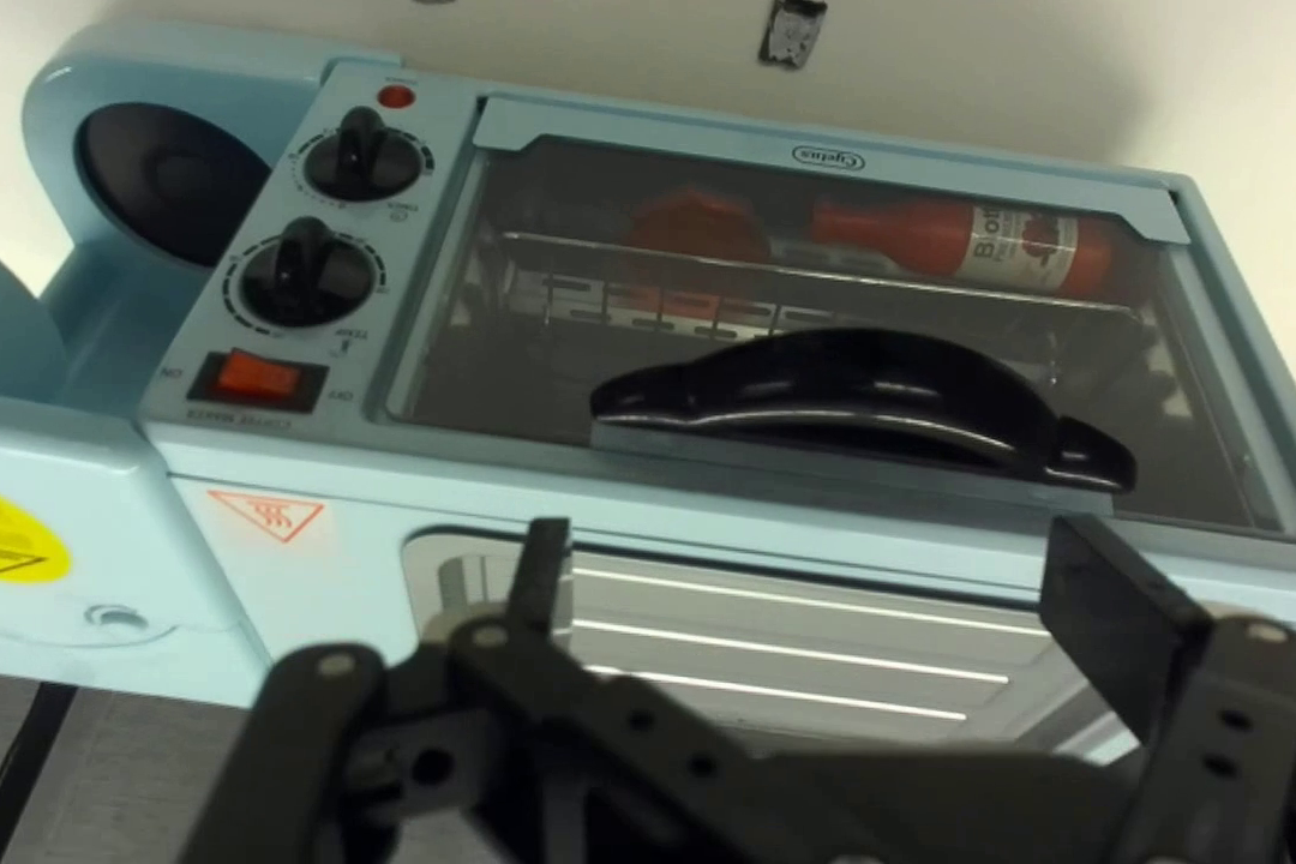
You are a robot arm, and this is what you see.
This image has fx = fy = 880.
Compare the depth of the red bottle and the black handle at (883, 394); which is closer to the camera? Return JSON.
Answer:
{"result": "black handle"}
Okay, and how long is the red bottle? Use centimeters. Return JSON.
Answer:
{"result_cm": 10.0}
